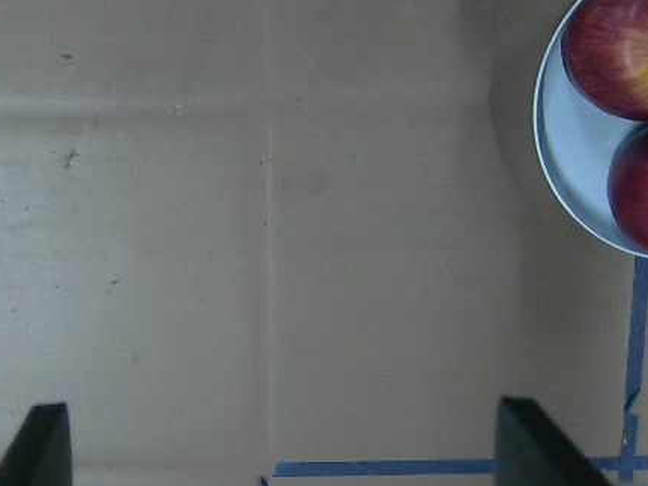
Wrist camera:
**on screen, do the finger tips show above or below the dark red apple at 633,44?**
Below.

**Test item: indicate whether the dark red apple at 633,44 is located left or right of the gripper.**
Right.

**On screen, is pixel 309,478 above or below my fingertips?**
Below.

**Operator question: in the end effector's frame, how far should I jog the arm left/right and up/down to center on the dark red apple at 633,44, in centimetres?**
Right 18.5 cm / up 9.9 cm.

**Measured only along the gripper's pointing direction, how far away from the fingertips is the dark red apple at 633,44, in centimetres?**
19.4 cm.

